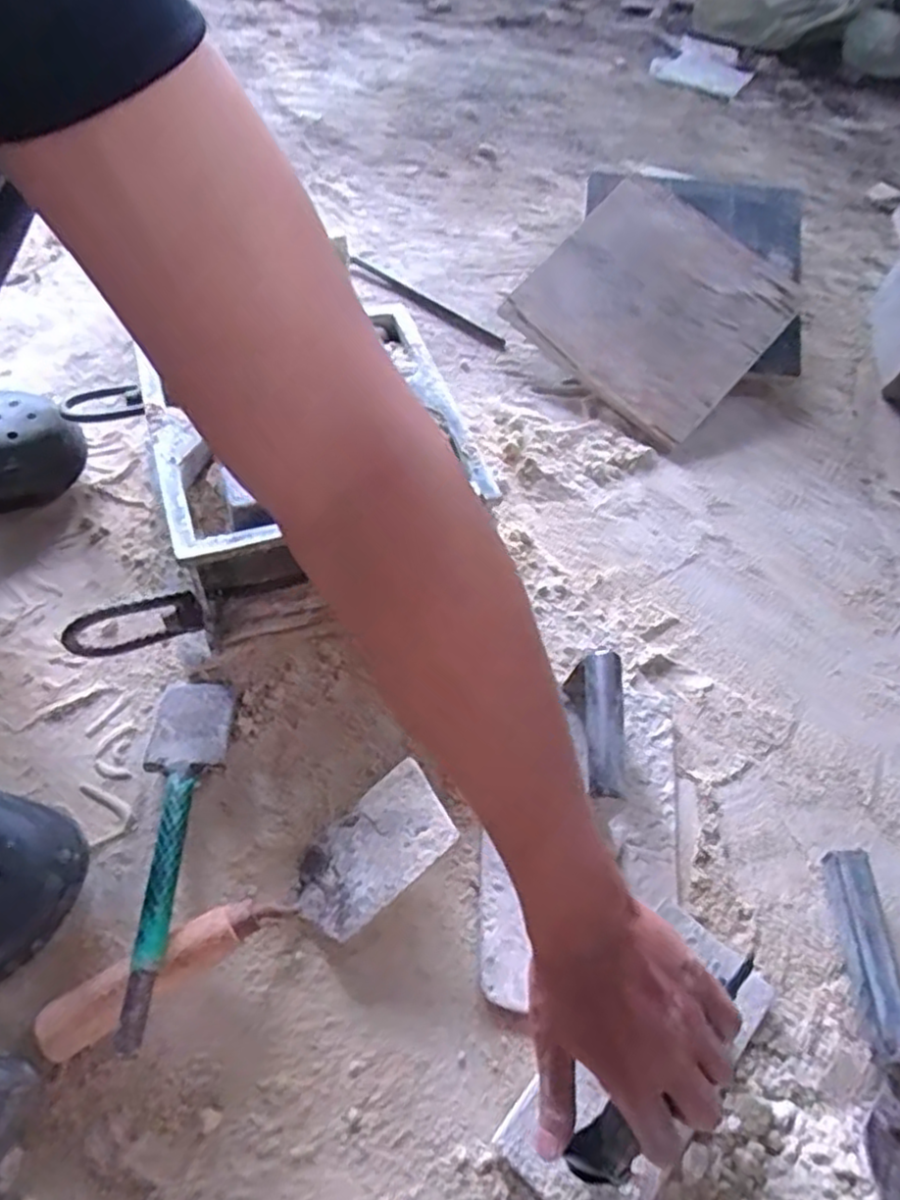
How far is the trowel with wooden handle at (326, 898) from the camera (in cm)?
44.4
